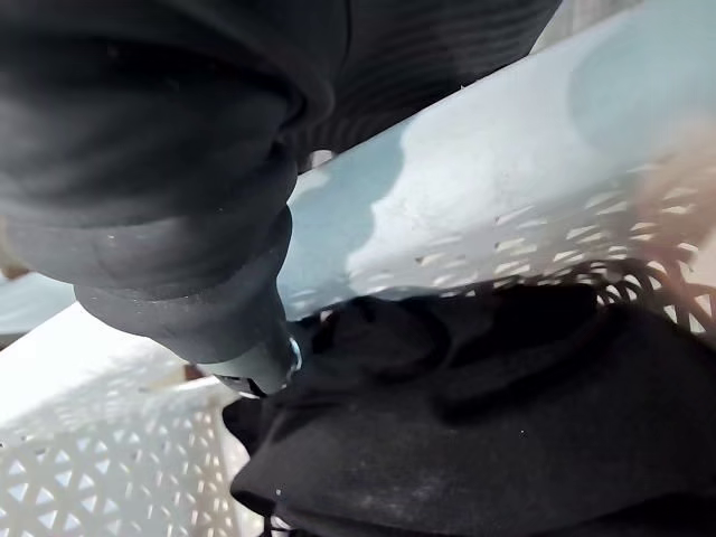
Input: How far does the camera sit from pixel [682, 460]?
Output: 96 mm.
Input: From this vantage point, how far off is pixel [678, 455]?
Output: 97 mm.
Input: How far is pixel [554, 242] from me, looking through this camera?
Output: 111 mm.
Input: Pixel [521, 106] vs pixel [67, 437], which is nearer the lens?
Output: Pixel [521, 106].
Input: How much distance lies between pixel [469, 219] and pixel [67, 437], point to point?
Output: 235 mm.
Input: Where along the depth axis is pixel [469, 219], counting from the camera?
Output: 85 mm.
